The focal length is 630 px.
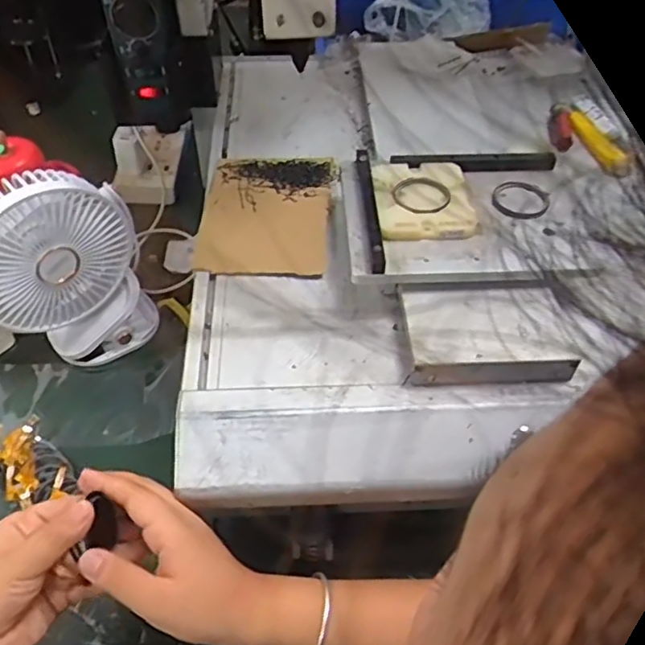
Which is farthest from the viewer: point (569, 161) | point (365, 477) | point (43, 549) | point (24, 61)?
point (24, 61)

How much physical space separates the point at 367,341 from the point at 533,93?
37.4 centimetres

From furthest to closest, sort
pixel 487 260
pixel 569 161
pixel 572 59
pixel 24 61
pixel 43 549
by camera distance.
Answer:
pixel 24 61 > pixel 572 59 > pixel 569 161 > pixel 487 260 > pixel 43 549

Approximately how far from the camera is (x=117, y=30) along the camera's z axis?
61.5 centimetres

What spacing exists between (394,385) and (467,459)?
0.071 meters

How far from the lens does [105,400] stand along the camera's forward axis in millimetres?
680

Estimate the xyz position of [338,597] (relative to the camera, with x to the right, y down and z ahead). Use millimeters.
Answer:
(10, 181, 412)

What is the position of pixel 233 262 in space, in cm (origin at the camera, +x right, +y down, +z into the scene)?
(-7.9, -5.3, 55.8)

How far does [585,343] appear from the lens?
448 millimetres

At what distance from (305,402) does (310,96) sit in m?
0.384

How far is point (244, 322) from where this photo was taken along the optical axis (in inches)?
19.15

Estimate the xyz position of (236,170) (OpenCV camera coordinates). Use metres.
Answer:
(-0.084, -0.148, 0.611)

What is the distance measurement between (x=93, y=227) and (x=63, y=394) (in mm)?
204

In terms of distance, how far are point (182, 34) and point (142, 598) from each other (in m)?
0.527

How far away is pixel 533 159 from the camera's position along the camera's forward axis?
1.743 feet

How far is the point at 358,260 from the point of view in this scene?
0.471 m

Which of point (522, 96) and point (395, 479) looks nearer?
point (395, 479)

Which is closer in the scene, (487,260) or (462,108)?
(487,260)

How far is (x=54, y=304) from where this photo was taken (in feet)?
1.912

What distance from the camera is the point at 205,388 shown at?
1.475ft

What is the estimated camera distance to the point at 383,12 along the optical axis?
83.9cm

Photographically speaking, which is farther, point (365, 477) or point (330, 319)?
point (330, 319)

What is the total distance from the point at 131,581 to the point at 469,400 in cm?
24.9
